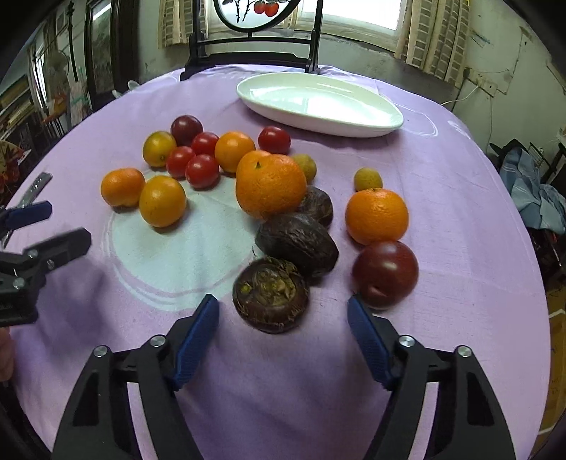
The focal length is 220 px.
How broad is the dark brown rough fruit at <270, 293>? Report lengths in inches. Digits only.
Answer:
1.6
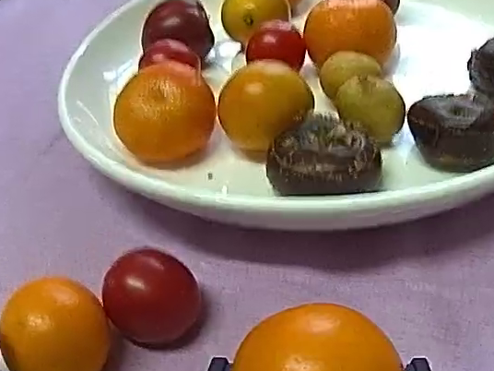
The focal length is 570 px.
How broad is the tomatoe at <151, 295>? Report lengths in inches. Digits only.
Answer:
1.3
